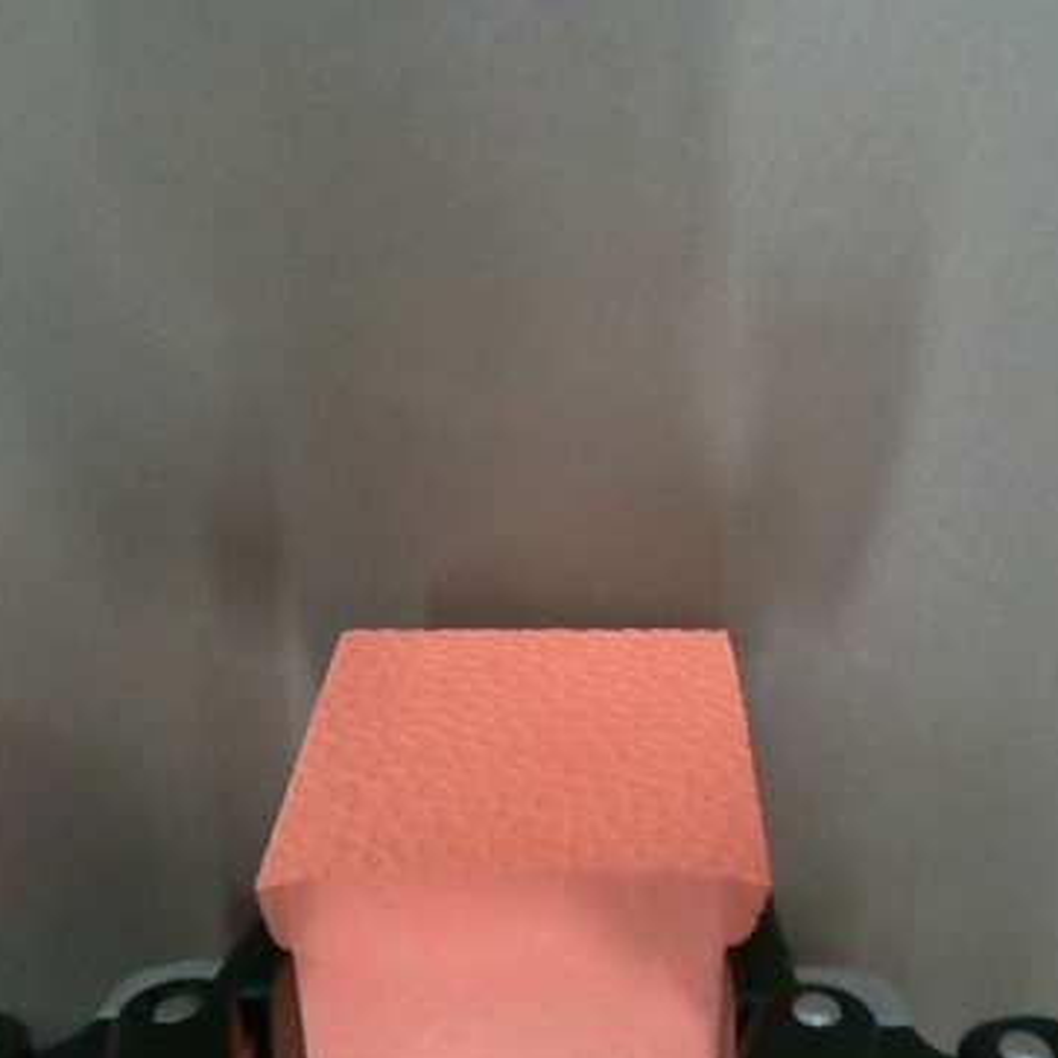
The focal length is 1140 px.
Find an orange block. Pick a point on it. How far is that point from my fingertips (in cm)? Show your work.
Where the fingertips would meet: pixel (525, 952), depth ≈ 16.4 cm
Orange block: pixel (518, 819), depth ≈ 12.9 cm
Forward = object depth − fingertip depth = 12.9 − 16.4 = -3.5 cm
Right of the fingertips ≈ 0.1 cm
Down from the fingertips ≈ -2.9 cm
Distance = √(forward² + right² + down²) = √((-3.5)² + 0.1² + (-2.9)²) = 4.5 cm
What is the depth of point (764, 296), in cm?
16.5
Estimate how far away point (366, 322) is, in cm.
17.0
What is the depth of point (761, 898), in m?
0.126
